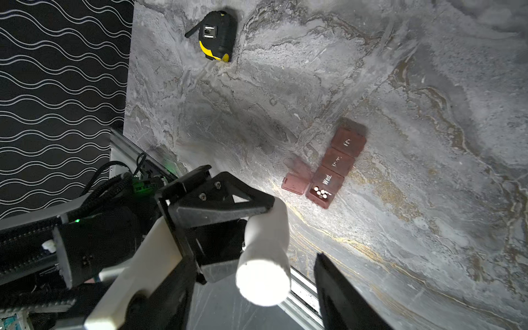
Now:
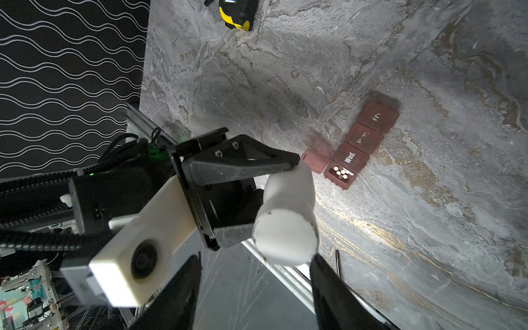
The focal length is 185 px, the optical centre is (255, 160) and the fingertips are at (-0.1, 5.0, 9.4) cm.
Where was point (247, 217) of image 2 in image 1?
[231, 252]
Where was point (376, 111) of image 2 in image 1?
[346, 137]
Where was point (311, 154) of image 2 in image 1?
[292, 178]
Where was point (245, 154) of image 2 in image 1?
[228, 192]
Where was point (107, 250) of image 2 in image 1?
[101, 308]
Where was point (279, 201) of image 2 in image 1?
[256, 250]
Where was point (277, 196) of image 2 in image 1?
[254, 242]
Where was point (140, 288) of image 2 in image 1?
out of view
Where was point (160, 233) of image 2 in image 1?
[150, 281]
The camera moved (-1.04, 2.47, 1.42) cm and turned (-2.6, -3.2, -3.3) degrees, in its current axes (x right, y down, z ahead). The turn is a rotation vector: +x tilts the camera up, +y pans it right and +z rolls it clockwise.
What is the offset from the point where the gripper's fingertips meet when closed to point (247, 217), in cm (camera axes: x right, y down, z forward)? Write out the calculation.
Same point in image 1: (231, 252)
Lens distortion: small, but non-square pixels can throw off triangulation
Depth by eye ~ 15.7 cm
Right of the camera ~ -0.7 cm
Down from the camera ~ 4.5 cm
Offset = (right, down, depth) - fingertips = (-0.7, 4.5, 15.7) - (-0.1, 5.0, 9.4) = (-0.6, -0.5, 6.3) cm
Is that point where the fingertips would close? no
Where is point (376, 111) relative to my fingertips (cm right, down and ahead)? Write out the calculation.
Same point in image 1: (346, 137)
Lens distortion: small
Without the rotation = (346, 137) rotated by (2.6, 3.2, 3.3) degrees = (361, 133)
Shift in y = 133 - 111 = 22 px
Pixels from centre = 133 - 160 = -27 px
Depth = (focal length * move down - pixels from centre * move ahead) / shift = (185 * 2.47 - (-27) * 1.42) / 22 = (456.95 - (-38.34)) / 22 = 495.29 / 22 = 22.5 cm
Right of the camera ~ 14.8 cm
Down from the camera ~ -5.6 cm
Offset = (right, down, depth) - fingertips = (14.8, -5.6, 22.5) - (-0.1, 5.0, 9.4) = (14.9, -10.6, 13.1) cm
Is that point where the fingertips would close? no
